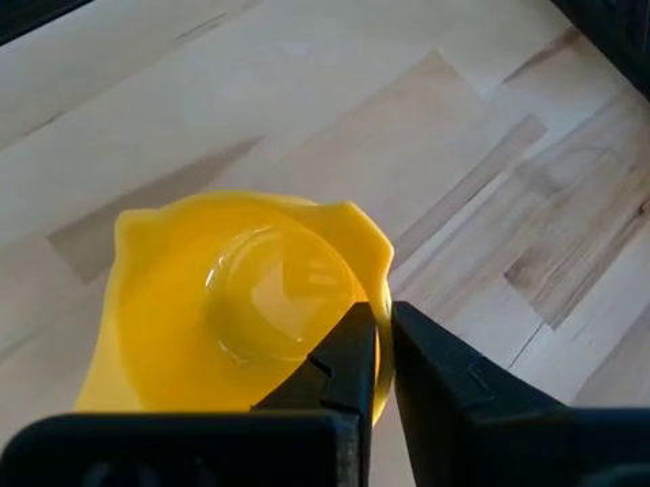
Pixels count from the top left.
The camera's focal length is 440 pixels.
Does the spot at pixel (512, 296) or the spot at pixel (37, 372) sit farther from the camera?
the spot at pixel (512, 296)
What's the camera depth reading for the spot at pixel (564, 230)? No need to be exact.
26 cm
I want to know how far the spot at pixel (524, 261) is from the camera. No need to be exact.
25 cm
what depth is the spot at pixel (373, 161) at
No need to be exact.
26 cm
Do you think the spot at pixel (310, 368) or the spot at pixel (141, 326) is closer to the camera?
the spot at pixel (310, 368)
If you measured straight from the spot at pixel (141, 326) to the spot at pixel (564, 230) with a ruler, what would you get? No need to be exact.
25 cm
